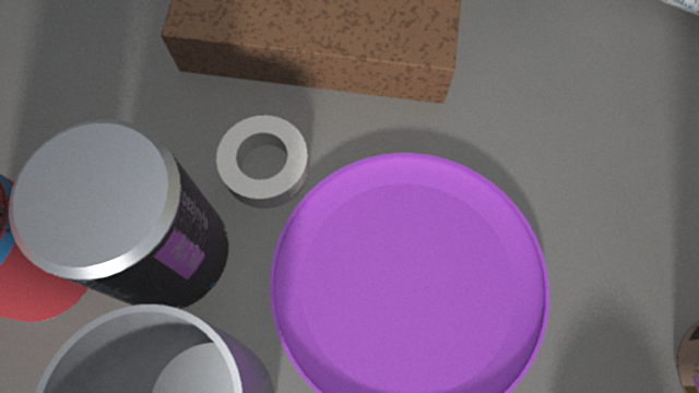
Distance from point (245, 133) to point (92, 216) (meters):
0.13
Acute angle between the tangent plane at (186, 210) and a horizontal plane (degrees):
90
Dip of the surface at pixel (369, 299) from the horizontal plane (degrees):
0
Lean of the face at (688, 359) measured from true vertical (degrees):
0
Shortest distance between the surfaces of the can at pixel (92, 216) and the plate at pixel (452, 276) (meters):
0.03
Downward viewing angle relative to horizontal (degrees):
71
